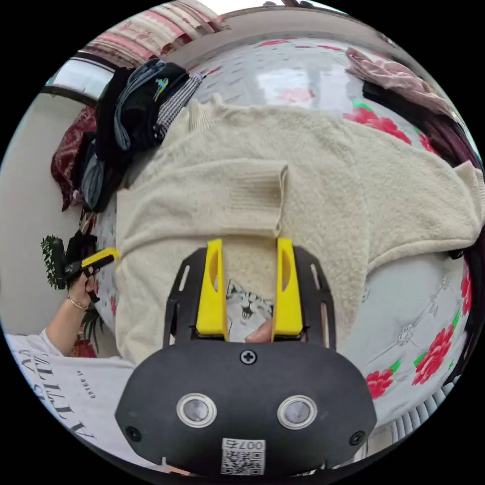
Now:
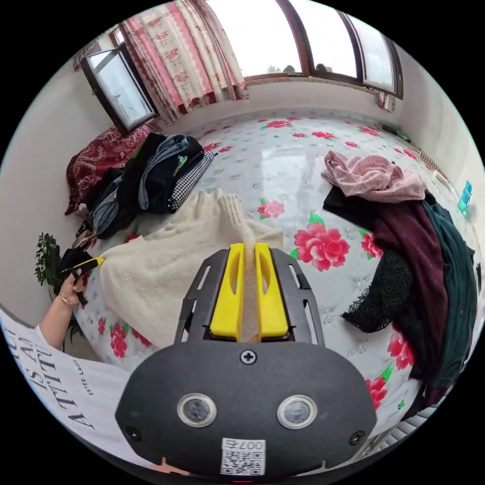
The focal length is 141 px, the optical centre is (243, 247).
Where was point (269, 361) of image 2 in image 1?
on the gripper
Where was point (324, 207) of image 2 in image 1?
[364, 95]
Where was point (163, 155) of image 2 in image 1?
[137, 83]
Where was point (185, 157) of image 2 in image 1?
[165, 80]
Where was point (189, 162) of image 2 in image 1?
[171, 85]
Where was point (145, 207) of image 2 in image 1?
[127, 145]
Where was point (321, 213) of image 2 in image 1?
[363, 100]
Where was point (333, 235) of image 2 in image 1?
[388, 124]
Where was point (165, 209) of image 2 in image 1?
[152, 141]
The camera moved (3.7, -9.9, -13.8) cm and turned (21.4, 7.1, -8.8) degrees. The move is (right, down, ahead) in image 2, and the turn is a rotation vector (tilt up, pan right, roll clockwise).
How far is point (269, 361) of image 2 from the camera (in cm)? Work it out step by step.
Same point in image 1: it moves with the camera, so can't triangulate
Depth ~ 4.3 cm
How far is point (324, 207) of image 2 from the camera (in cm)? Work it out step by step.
Same point in image 1: (364, 95)
Lens distortion: too large to triangulate
Depth ~ 40.0 cm
